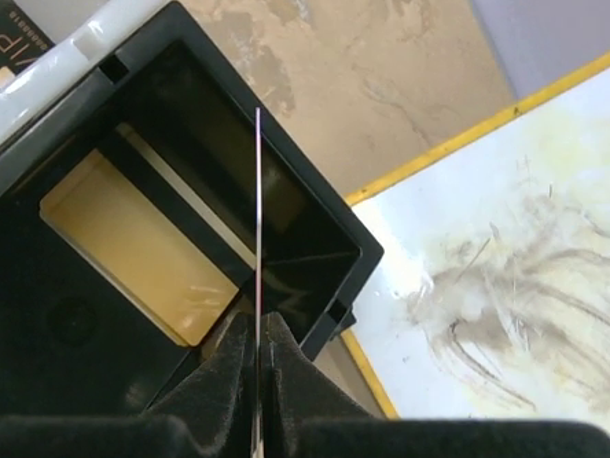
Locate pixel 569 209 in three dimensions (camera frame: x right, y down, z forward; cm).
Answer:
(12.4, -0.9, 26.4)

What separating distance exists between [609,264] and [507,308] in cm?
5.3

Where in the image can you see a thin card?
(258, 204)

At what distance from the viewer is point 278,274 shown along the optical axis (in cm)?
24.0

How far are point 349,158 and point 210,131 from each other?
0.127 m

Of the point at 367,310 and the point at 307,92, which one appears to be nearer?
the point at 367,310

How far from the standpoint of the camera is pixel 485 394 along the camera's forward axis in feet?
0.915

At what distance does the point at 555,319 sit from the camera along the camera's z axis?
27.4 centimetres

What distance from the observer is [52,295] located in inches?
8.21

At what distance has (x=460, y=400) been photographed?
10.95 inches

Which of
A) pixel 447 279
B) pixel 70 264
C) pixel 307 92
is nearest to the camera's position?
pixel 70 264

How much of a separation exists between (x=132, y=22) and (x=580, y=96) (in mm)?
197

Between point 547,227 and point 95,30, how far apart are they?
214 millimetres

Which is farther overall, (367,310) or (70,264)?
(367,310)

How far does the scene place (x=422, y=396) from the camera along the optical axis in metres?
0.275

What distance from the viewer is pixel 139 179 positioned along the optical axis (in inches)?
9.18

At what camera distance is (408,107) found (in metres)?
0.347

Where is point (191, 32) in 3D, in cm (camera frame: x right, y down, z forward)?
(-3.7, -6.3, 17.5)
